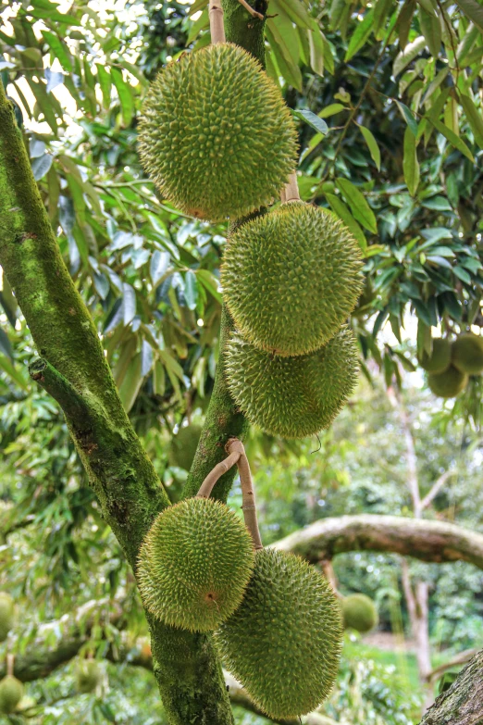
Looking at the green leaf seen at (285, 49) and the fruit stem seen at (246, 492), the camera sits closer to the fruit stem.
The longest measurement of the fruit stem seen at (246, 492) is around 0.13 m.
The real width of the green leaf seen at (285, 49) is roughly 0.03 m.
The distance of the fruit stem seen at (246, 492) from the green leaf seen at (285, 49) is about 0.59 m.
